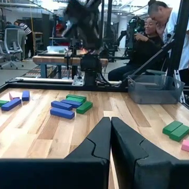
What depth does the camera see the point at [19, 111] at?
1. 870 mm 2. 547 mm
2
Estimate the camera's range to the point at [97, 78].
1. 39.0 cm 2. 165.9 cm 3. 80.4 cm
3
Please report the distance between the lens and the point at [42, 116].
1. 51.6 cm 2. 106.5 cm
1
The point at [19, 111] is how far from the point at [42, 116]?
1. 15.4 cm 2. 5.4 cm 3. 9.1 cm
3
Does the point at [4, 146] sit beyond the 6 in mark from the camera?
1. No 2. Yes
2
